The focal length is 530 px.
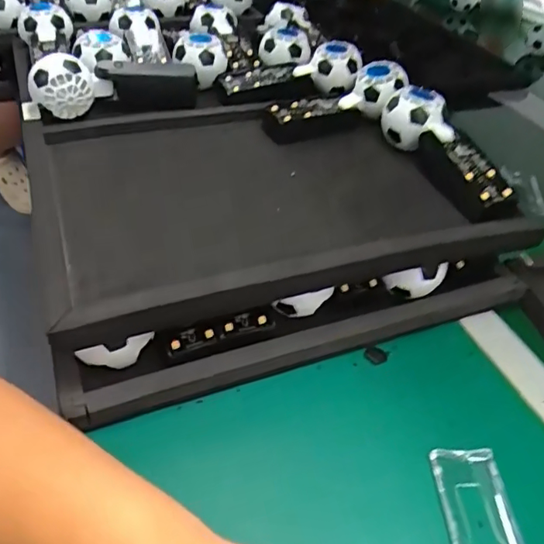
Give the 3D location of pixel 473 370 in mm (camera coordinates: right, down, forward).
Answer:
(170, 83, 447)

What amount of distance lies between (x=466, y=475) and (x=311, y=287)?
173 millimetres

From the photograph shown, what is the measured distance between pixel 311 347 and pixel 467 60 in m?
0.661

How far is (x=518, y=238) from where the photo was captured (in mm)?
464

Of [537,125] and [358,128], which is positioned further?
[537,125]

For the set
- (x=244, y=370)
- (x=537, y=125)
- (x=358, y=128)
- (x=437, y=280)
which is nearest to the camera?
(x=244, y=370)

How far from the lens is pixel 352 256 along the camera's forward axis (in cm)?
40.2

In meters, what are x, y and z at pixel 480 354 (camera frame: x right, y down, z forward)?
(0.179, 0.071, 0.453)

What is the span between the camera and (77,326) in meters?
0.340

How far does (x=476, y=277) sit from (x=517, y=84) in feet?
1.889

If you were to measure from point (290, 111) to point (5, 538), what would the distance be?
1.457 ft

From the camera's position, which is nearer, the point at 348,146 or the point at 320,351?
the point at 320,351

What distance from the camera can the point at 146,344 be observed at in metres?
0.397

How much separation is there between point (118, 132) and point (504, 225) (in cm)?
38.0

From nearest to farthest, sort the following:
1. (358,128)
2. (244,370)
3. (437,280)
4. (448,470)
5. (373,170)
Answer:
(448,470), (244,370), (437,280), (373,170), (358,128)

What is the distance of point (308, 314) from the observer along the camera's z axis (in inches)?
17.72

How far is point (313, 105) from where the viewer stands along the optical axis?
561mm

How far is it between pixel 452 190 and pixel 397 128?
87mm

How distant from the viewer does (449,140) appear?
20.26 inches

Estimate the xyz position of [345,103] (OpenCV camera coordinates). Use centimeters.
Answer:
(8.1, -18.7, 58.6)

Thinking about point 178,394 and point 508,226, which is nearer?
point 178,394

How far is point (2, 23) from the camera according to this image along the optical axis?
28.27 inches

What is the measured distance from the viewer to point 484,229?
1.442 feet
